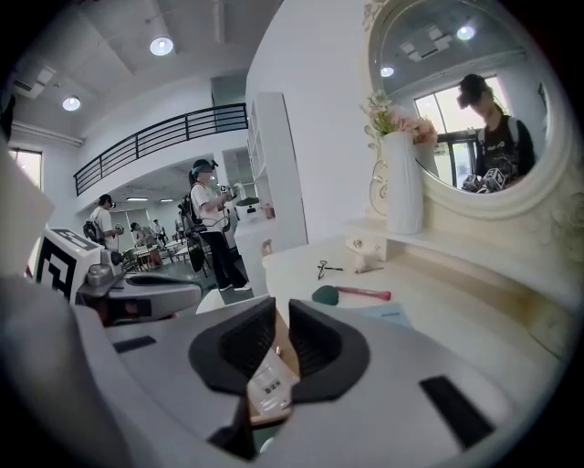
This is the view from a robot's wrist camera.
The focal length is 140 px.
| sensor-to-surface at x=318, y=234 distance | 1.005 metres |
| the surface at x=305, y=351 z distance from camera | 0.079 metres |
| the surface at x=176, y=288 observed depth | 0.125 metres |
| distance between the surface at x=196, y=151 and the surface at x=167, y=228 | 2.305 metres |
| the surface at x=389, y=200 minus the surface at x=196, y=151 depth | -2.263 metres |
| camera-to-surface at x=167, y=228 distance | 3.263 metres |
